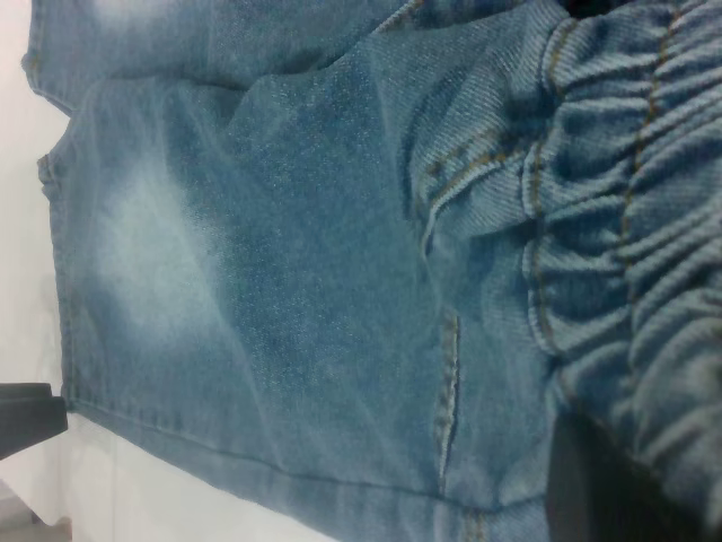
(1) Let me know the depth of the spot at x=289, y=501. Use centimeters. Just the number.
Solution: 30.2
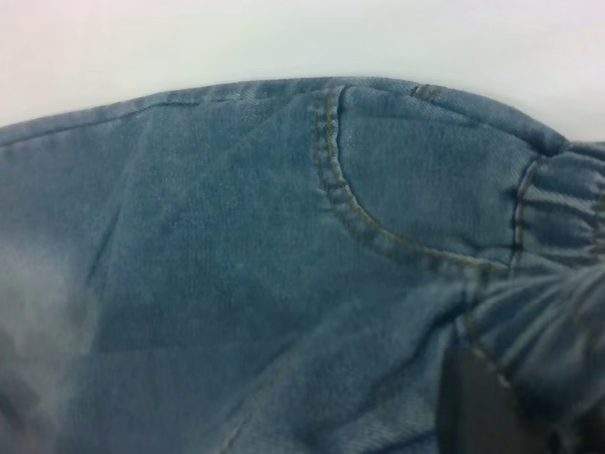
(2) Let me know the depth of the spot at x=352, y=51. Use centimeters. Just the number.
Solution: 27.5
